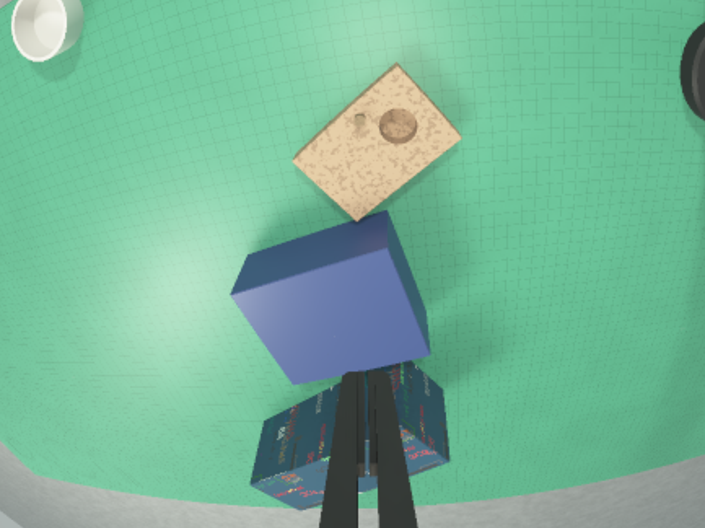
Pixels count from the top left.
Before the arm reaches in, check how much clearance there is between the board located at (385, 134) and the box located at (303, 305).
0.006 metres

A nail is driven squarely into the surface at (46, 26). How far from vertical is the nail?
0°

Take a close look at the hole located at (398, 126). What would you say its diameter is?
0.026 metres

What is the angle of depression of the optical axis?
55°

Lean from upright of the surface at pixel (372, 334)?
90°

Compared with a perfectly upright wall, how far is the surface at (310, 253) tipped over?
0°

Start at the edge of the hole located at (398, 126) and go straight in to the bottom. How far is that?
0.015 metres

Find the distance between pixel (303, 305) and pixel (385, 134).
0.139 metres

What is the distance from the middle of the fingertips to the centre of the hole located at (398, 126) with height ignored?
0.015 metres

